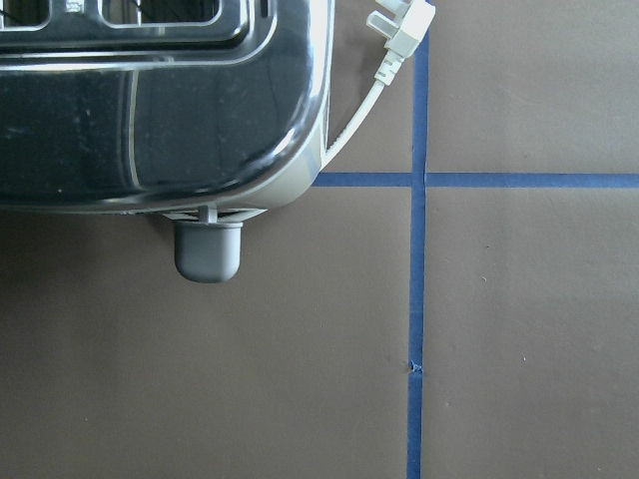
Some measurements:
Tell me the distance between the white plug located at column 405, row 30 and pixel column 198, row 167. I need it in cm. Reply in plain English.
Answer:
The distance is about 20 cm.
